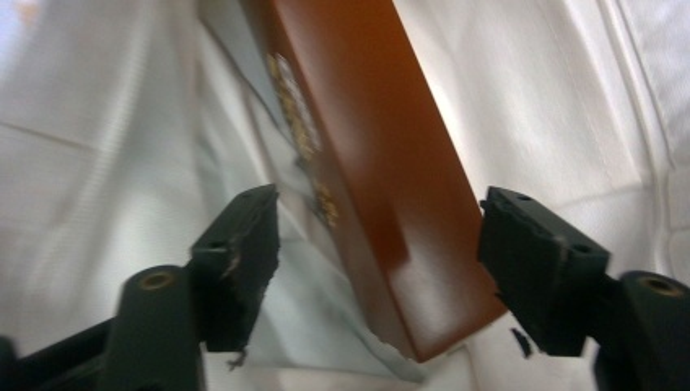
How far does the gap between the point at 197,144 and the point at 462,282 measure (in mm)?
133

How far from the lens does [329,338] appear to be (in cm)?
17.9

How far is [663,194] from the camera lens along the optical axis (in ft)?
0.489

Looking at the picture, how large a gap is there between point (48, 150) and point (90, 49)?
0.027 metres

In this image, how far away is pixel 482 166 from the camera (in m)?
0.184

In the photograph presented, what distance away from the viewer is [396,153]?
135 millimetres

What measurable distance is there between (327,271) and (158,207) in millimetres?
82

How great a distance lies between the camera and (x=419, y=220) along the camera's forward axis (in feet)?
0.442

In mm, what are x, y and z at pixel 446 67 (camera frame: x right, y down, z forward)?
(54, -67, 186)

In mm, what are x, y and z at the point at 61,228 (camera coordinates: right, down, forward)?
(-80, 10, 99)

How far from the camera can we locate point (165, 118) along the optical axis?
0.459 ft

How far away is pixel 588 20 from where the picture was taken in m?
0.151

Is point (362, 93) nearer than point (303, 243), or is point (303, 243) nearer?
point (362, 93)

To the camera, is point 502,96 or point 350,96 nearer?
point 350,96

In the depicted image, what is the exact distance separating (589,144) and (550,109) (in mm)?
24

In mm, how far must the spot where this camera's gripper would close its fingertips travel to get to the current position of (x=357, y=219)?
20

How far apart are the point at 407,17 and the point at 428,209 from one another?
0.366 feet

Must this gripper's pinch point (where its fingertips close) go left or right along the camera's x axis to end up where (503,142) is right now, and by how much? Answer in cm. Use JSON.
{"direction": "right", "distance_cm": 7.1}

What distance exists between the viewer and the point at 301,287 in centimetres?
17.6

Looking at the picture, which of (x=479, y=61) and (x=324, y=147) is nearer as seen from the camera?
(x=324, y=147)

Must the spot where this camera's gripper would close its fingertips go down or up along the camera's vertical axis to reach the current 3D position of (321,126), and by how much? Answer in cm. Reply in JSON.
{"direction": "up", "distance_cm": 3.2}

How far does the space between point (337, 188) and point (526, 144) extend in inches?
3.98

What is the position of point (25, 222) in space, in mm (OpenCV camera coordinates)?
(-81, 7, 89)

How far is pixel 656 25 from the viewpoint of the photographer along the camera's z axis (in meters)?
0.145

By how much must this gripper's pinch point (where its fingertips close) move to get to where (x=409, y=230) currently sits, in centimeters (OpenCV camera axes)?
(1.6, 0.7, 2.1)
